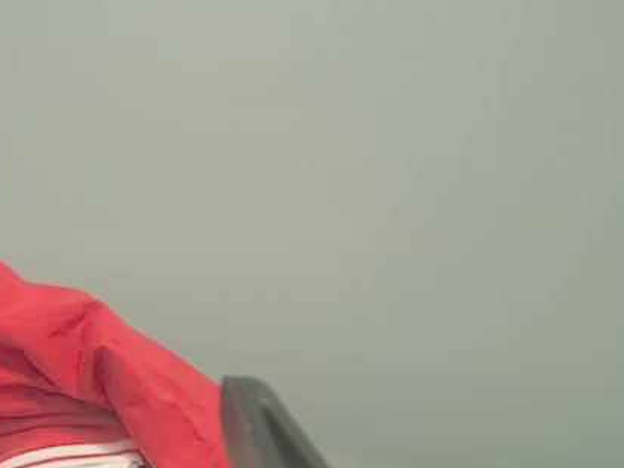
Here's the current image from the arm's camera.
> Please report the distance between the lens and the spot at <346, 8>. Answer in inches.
29.5 in
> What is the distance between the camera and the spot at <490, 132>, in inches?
30.0 in
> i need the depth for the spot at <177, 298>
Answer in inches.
31.6 in
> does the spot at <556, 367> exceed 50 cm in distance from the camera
yes
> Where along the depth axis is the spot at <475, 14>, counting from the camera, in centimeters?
74.6 cm
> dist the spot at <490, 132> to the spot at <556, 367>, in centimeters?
23.3 cm
